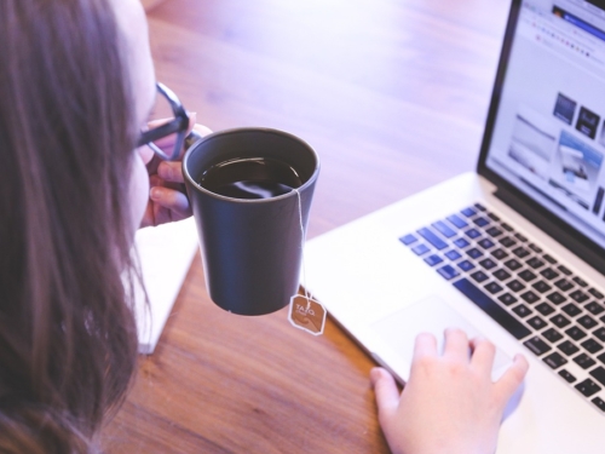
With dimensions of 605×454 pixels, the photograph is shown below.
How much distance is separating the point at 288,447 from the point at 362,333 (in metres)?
0.15

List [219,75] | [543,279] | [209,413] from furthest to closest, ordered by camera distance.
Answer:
[219,75] > [543,279] > [209,413]

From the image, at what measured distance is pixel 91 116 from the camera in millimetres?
476

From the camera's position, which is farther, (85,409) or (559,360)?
(559,360)

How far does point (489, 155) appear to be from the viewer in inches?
39.4

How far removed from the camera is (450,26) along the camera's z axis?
135cm

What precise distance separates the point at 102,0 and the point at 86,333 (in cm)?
24

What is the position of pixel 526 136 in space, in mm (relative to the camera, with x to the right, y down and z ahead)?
(278, -112, 931)

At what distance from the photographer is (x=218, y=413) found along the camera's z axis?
741mm

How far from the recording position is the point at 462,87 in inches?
47.1

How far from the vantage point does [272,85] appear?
3.88ft

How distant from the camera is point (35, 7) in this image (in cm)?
44

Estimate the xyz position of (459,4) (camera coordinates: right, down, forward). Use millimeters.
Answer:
(294, -417, 1412)

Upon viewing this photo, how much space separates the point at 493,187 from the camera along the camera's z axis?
100 centimetres

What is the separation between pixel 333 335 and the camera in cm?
82

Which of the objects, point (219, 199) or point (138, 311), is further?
point (138, 311)

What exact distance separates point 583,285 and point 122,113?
0.59 m

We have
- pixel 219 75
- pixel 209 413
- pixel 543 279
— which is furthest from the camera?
pixel 219 75

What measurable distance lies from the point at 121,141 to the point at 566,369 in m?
0.51

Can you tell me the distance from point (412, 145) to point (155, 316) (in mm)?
462

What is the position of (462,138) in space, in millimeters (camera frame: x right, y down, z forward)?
(233, -128, 1095)

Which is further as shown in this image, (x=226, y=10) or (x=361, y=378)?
(x=226, y=10)

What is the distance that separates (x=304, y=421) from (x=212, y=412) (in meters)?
0.09
